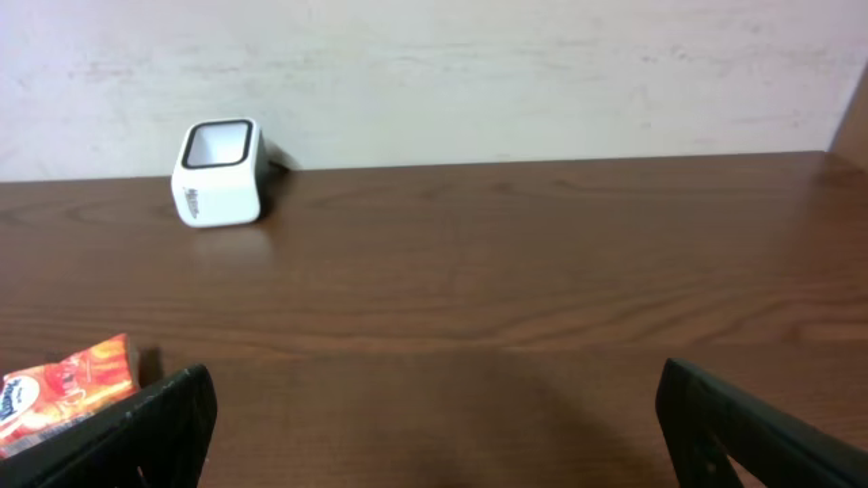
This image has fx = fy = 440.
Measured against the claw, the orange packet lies left.
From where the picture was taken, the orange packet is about 267 mm away.
